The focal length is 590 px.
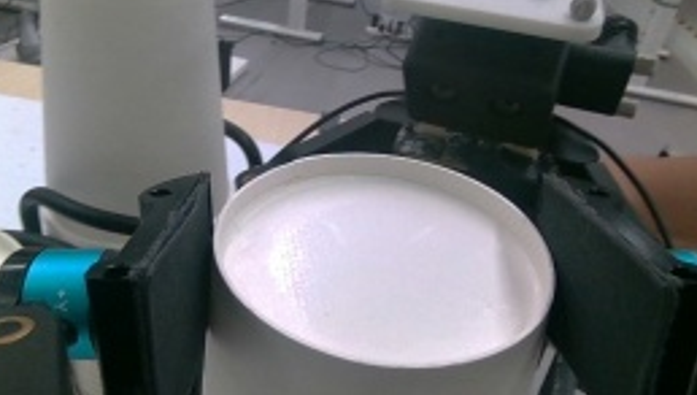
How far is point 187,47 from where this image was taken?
0.186 m

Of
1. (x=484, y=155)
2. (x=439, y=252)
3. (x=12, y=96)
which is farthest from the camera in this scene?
(x=12, y=96)

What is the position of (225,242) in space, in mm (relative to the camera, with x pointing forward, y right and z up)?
(93, -20, -7)

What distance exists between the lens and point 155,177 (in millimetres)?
195

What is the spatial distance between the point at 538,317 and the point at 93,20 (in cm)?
15.2

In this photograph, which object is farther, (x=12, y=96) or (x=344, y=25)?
(x=344, y=25)

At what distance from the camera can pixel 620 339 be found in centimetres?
7.9

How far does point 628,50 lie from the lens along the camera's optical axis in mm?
157

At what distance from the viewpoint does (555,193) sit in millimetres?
100

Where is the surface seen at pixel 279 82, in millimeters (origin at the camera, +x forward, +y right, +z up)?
(2181, -258, 426)

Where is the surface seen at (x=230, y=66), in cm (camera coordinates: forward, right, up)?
(200.0, -40.4, 44.8)

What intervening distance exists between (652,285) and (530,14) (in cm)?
8.7

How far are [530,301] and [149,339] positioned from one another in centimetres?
5.6

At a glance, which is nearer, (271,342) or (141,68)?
(271,342)

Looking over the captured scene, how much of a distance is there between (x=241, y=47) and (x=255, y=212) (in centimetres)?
245.1

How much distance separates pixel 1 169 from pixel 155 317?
1.403 ft

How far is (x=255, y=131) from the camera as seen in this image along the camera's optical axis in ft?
1.791

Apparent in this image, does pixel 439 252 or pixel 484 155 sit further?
pixel 484 155

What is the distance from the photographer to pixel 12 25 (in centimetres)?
231.1

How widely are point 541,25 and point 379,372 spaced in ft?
0.322

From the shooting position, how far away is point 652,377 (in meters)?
0.074

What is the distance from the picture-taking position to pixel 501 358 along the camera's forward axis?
82 millimetres

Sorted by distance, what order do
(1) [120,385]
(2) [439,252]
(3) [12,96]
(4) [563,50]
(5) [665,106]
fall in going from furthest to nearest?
(5) [665,106], (3) [12,96], (4) [563,50], (2) [439,252], (1) [120,385]
